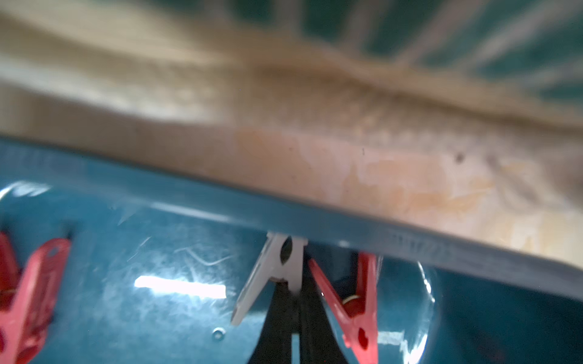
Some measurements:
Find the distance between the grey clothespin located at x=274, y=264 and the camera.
Roughly 0.088 metres from the viewpoint.
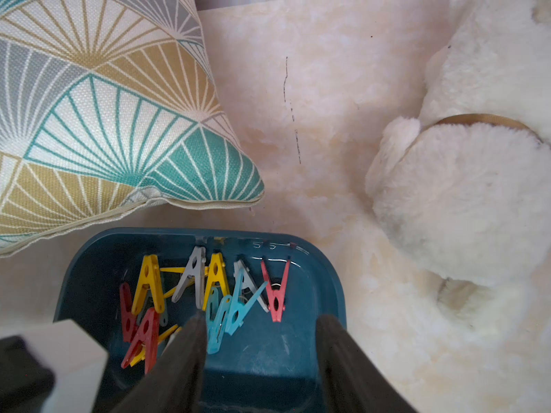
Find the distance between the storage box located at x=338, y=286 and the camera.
Roughly 0.185 metres from the viewpoint.
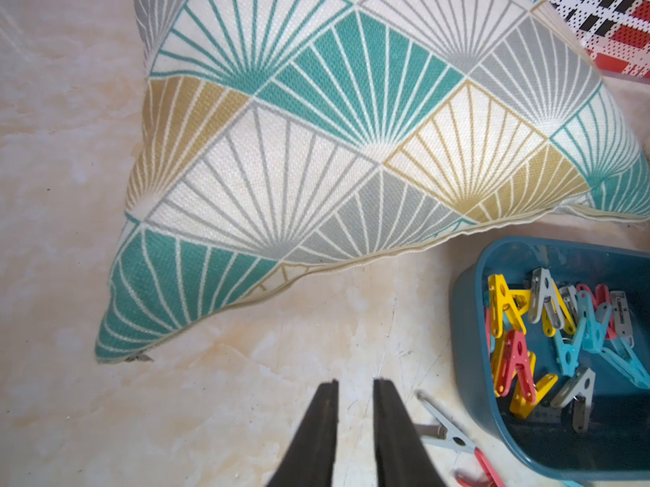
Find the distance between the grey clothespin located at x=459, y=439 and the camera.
Roughly 0.219 metres from the viewpoint.
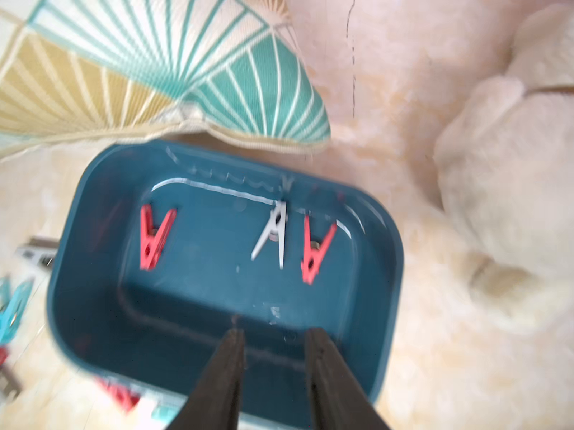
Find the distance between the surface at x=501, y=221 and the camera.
Roughly 0.159 metres from the viewpoint.
